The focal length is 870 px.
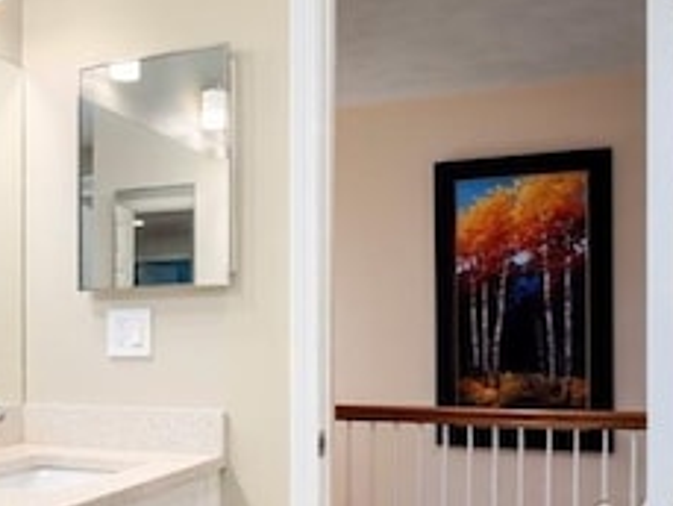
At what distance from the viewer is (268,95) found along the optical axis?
2.08m

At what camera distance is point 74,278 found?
7.17 feet

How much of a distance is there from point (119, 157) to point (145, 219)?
180 millimetres

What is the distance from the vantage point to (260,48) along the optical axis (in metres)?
2.10

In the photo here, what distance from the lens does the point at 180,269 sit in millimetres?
2086

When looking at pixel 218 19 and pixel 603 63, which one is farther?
pixel 603 63

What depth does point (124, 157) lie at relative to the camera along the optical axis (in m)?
2.17

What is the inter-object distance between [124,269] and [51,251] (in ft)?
0.78

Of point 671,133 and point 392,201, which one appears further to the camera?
point 392,201

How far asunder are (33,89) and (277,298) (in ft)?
2.95

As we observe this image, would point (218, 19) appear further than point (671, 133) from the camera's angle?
Yes

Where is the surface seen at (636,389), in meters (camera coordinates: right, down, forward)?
(1.32, 0.64, 4.16)

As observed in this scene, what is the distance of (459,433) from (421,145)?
146 cm

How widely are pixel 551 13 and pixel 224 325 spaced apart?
2105 millimetres

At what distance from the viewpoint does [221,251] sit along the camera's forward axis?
6.75 ft

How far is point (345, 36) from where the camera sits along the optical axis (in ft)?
12.0

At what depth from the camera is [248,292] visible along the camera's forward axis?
6.75ft

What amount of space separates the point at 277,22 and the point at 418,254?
2559mm

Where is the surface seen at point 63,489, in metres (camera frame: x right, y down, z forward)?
(-0.51, 0.44, 1.51)

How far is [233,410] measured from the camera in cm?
204

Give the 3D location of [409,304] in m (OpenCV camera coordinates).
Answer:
(0.34, 0.27, 4.51)

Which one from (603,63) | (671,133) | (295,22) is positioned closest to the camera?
(671,133)

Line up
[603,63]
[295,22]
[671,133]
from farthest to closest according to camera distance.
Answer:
[603,63] > [295,22] > [671,133]
